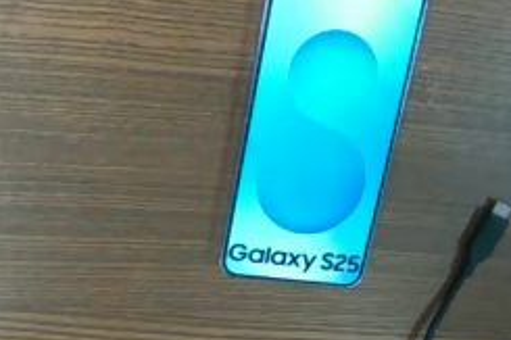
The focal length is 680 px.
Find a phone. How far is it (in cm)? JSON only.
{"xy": [345, 15], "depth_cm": 29.1}
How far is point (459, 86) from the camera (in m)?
0.316
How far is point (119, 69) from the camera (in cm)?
29.4
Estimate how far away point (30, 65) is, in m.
0.289
